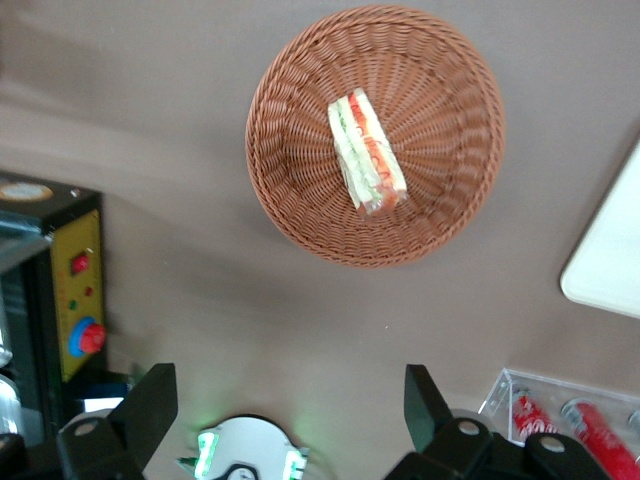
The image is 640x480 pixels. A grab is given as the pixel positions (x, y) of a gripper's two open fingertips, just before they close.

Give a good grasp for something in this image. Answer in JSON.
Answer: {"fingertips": [[344, 183], [404, 156]]}

